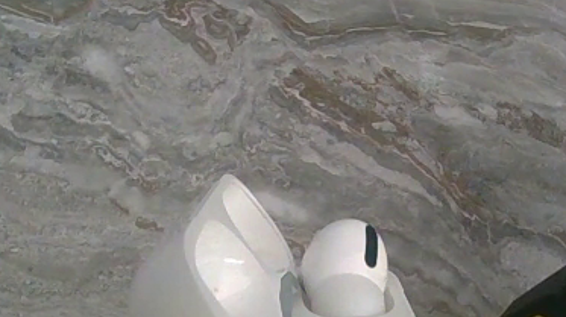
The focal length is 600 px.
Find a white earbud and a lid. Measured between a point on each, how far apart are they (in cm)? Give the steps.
White earbud: pixel (346, 261), depth ≈ 9.3 cm
Lid: pixel (214, 291), depth ≈ 6.3 cm
Gap across the image ≈ 1.4 cm
Depth gap = 9.3 - 6.3 = 3.0 cm
Distance = √(gap across the image² + depth gap²) = √(1.4² + 3.0²) = 3.3 cm
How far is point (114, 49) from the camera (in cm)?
29.6
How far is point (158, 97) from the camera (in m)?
0.29
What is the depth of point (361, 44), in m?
0.39
